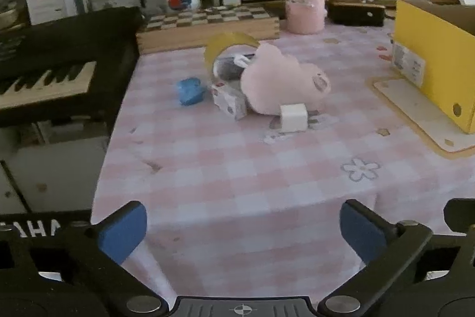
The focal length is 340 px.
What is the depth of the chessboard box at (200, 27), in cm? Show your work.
Real size ≈ 28.1 cm
Edges: (136, 35), (278, 18)
Apparent size = √((278 − 136)² + (35 − 18)²) = 143 px
Depth = focal length × real size ÷ apparent size = 340 × 28.1 ÷ 143 = 66.8 cm
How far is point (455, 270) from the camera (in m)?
0.06
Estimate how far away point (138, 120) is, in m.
0.43
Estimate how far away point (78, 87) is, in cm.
50.9
